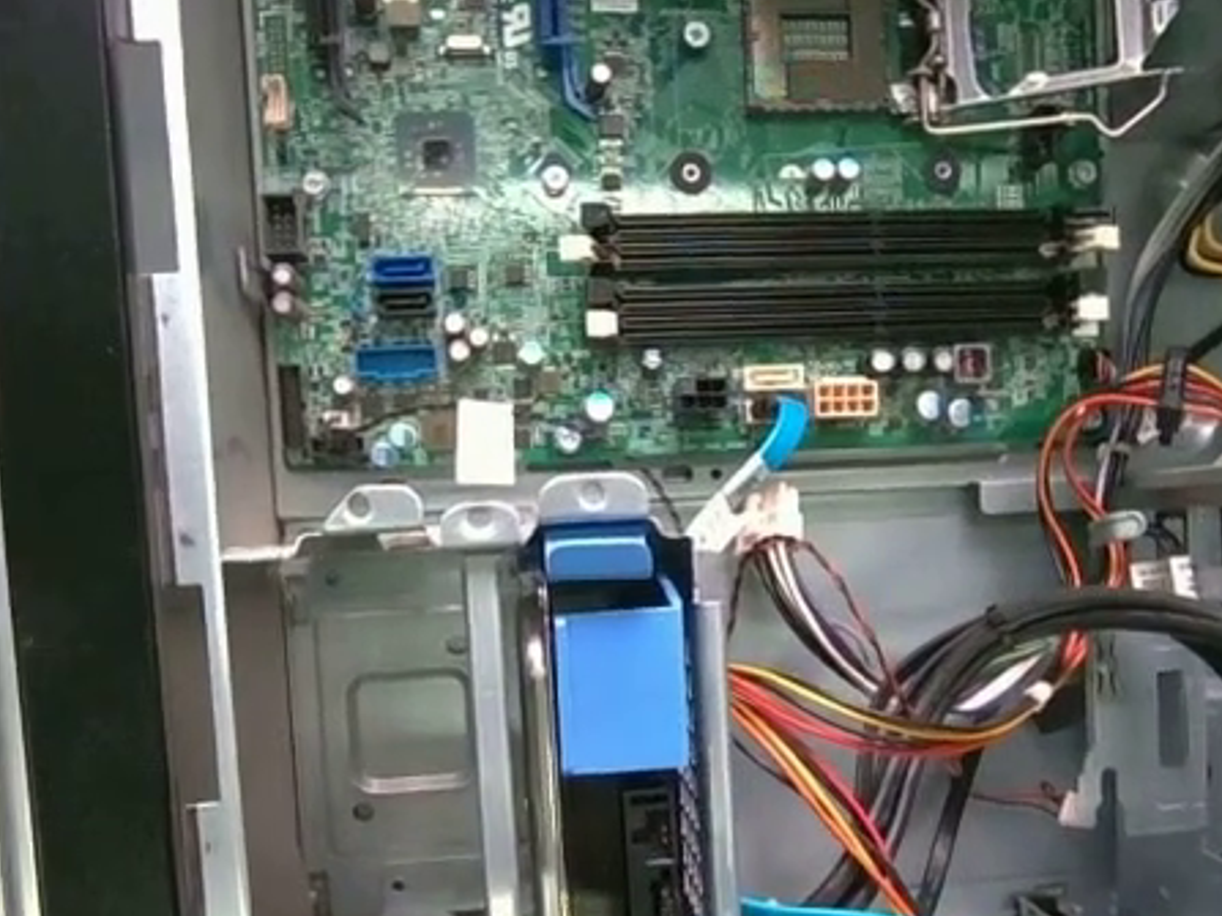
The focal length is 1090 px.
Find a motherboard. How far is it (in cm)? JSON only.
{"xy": [611, 181], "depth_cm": 30.4}
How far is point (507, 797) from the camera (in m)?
0.176
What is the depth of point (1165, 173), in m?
0.335
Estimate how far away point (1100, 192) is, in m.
0.322
